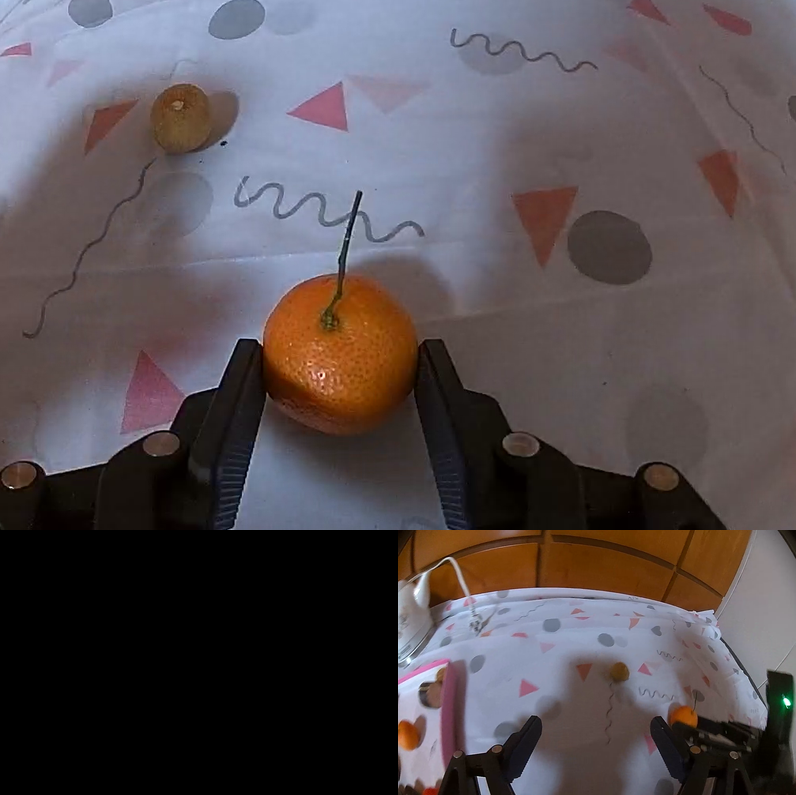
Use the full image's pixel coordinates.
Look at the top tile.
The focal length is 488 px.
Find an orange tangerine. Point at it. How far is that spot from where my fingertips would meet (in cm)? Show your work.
Where the fingertips would meet: at (343, 355), depth ≈ 12.9 cm
Orange tangerine: at (340, 352), depth ≈ 10.5 cm
Ahead = object depth - fingertip depth = 10.5 - 12.9 = -2.4 cm
Right of the fingertips ≈ -0.1 cm
Down from the fingertips ≈ -0.7 cm
Straight-line distance = sqrt(ahead^2 + right^2 + down^2) = sqrt((-2.4)^2 + (-0.1)^2 + (-0.7)^2) = 2.5 cm
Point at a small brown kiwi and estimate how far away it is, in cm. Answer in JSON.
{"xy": [180, 115], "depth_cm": 17.6}
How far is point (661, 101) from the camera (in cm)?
17.5
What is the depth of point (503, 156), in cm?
17.0
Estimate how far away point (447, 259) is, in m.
0.150
